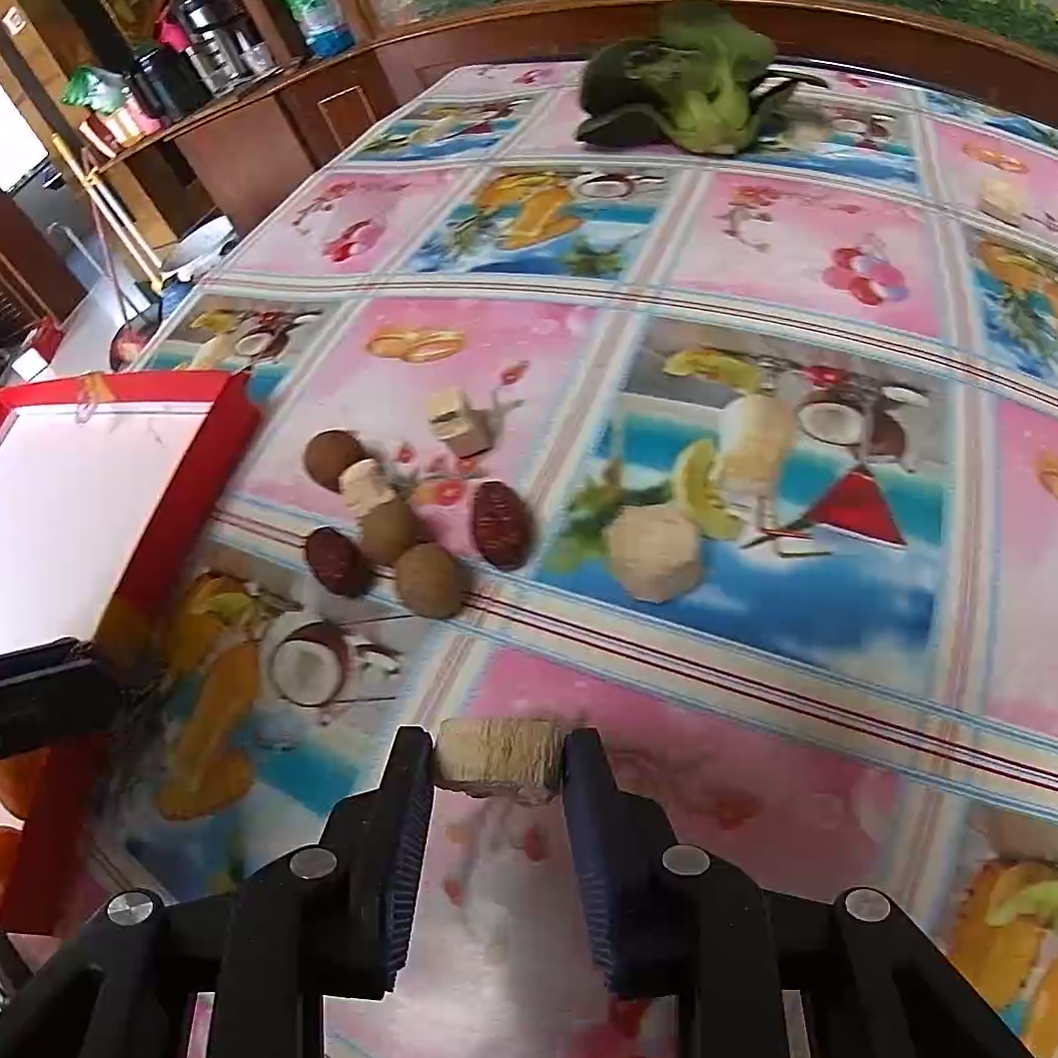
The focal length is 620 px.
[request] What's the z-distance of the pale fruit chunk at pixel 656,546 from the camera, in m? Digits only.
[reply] 0.163
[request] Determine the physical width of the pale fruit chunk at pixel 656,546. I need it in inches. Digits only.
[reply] 1.0
